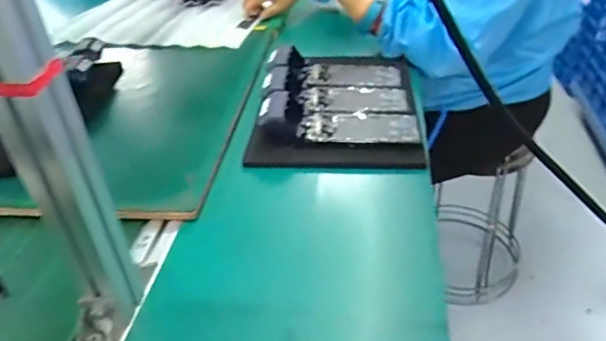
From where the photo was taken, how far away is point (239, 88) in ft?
2.78

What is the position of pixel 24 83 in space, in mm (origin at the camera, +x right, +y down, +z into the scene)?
(-186, -58, 336)

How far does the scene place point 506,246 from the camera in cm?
154.1

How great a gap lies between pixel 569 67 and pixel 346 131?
205.2 cm

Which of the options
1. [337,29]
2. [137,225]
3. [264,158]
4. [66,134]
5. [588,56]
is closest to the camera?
[66,134]

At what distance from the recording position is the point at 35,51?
13.22 inches

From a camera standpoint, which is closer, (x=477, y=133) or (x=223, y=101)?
(x=223, y=101)

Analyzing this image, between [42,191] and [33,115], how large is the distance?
0.07 meters

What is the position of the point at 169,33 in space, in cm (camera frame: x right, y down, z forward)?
(-27.7, -28.4, 104.7)

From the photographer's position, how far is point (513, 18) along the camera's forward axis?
2.994 ft

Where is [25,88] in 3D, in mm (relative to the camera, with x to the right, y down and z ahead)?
(-186, -55, 338)

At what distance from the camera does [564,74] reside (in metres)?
2.38

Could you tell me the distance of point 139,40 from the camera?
1040 millimetres

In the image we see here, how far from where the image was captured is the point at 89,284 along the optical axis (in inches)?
17.72

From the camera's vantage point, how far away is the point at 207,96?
0.86 meters

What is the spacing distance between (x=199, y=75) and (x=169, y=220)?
40.3 centimetres

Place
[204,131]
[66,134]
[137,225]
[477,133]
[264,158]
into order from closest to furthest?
1. [66,134]
2. [137,225]
3. [264,158]
4. [204,131]
5. [477,133]

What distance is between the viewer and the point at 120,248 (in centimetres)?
45.6

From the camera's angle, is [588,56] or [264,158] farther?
[588,56]

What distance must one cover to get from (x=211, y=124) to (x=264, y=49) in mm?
237

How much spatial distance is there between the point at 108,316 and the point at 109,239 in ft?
0.26

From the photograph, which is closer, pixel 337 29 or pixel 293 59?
pixel 293 59

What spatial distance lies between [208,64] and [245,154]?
0.33 meters
